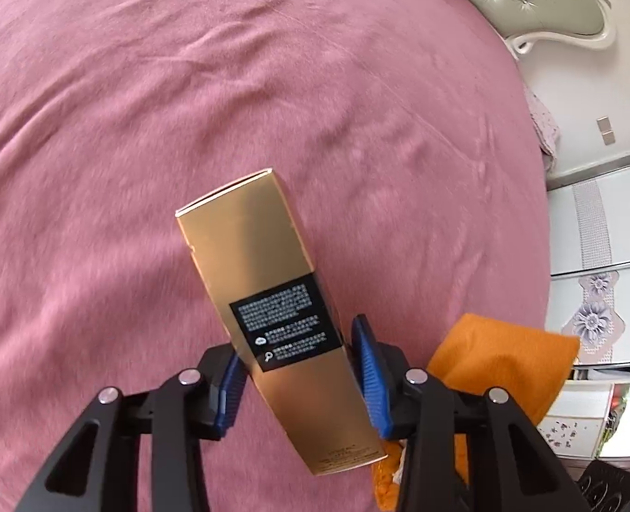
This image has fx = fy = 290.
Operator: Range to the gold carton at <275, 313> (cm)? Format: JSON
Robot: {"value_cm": 8.9}
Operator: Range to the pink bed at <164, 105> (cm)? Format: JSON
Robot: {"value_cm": 12.5}
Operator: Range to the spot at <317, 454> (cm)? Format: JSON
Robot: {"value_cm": 9.9}
